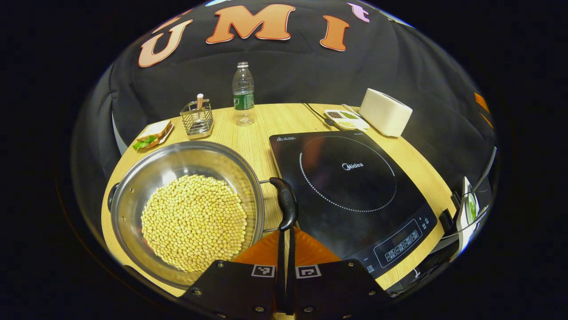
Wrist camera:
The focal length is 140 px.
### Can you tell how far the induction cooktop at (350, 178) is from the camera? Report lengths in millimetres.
221

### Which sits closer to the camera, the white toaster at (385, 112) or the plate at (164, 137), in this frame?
plate

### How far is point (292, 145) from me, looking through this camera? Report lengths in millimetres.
278

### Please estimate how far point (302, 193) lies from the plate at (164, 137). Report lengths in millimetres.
472

